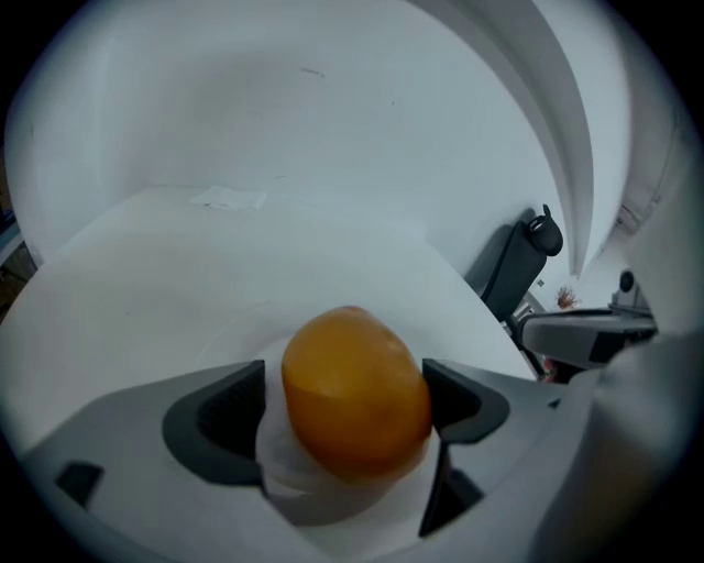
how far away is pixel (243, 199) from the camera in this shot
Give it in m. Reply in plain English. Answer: Relative to the camera, pixel (243, 199) sits at a depth of 0.282 m.
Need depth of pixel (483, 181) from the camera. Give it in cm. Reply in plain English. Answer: From where the picture was taken, pixel (483, 181) is about 40.7 cm away.
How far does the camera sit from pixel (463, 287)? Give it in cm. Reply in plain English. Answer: The range from the camera to pixel (463, 287) is 33.0 cm.
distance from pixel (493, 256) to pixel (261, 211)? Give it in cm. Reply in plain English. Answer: The 3D distance between pixel (493, 256) and pixel (261, 211) comes to 97.4 cm.
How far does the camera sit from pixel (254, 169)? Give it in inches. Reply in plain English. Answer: The depth of pixel (254, 169) is 11.4 in.
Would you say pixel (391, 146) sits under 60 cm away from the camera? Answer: yes
